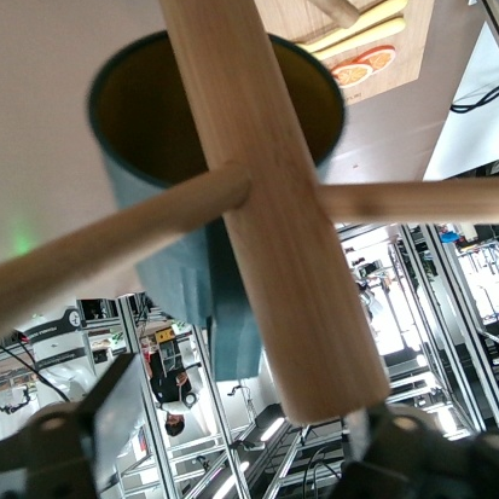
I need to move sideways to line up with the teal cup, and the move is 0.033 meters to the left.
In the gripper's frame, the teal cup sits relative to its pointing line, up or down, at 0.092 meters up.
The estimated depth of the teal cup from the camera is 0.156 meters.
